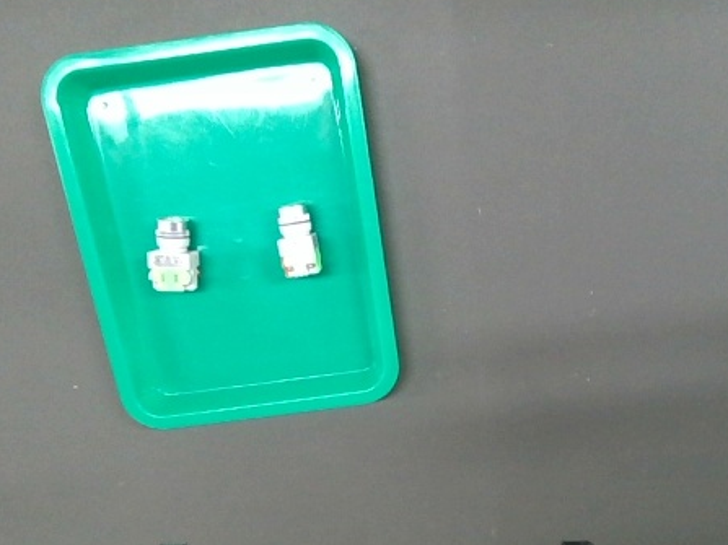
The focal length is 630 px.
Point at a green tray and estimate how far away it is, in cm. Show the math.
Location: (223, 129)
Edge pixels: (193, 40), (247, 417)
Apparent size = sqrt((247 - 193)^2 + (417 - 40)^2) = 381 px
Actual size ≈ 33.2 cm
Depth = focal length * actual size / apparent size = 630 * 33.2 / 381 = 54.9 cm
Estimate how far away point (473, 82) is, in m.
0.546
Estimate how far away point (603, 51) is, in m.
0.541
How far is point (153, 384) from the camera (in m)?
0.610
